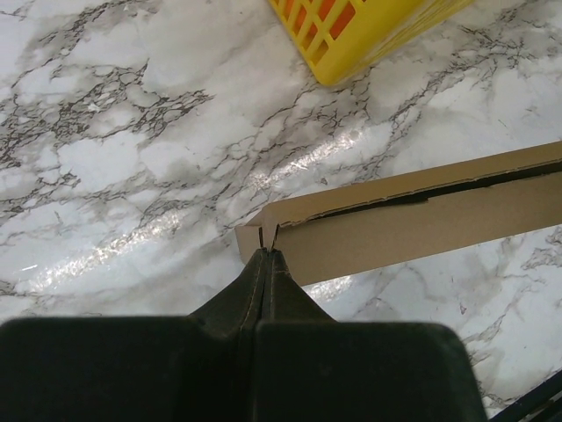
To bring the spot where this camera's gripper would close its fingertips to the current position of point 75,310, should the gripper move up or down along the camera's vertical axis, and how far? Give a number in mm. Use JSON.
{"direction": "down", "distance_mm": 53}

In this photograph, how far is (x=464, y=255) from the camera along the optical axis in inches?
13.00

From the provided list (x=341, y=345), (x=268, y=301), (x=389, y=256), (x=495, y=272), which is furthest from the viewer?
(x=495, y=272)

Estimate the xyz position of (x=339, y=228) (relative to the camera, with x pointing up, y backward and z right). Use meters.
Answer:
(-0.006, -0.167, 0.027)

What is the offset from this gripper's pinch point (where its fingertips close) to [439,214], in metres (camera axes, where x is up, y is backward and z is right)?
(0.019, -0.030, 0.088)

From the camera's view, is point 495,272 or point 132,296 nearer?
point 132,296

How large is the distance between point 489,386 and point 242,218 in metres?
0.289

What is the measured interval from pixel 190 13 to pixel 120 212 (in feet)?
0.570

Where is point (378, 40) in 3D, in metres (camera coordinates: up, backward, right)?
(0.103, -0.201, 0.056)

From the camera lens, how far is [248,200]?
11.34 inches

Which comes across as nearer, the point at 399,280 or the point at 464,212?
the point at 464,212

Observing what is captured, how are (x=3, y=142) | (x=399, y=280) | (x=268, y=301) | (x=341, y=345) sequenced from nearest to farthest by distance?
1. (x=341, y=345)
2. (x=268, y=301)
3. (x=3, y=142)
4. (x=399, y=280)

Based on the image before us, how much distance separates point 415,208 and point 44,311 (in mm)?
267

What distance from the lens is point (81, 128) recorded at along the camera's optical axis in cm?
26.2

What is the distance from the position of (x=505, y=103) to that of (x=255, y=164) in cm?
26.7

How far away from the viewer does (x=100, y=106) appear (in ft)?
0.872

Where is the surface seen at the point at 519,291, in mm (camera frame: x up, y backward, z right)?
(-77, -342, 238)

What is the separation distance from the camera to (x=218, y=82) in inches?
11.28

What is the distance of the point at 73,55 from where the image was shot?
0.263 metres

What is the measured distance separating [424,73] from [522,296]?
24.3 cm

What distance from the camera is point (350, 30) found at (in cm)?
20.7

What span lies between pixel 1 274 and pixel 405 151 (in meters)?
0.343

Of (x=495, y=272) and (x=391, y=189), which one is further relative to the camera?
(x=495, y=272)

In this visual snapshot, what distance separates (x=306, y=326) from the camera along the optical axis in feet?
0.110

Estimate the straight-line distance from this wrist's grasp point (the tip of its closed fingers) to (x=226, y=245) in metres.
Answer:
0.139

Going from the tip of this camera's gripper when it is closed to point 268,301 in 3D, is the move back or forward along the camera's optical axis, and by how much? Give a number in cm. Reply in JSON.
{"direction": "back", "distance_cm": 5.9}

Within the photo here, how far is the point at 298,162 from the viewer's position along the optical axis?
29.8cm
